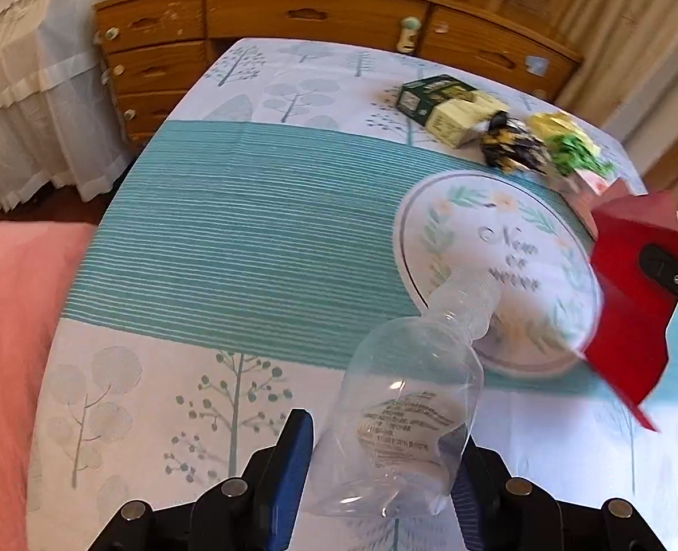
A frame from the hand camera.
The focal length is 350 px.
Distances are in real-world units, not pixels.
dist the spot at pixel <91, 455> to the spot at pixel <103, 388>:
5 cm
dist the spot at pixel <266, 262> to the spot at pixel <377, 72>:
32 cm
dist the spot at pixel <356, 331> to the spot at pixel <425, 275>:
7 cm
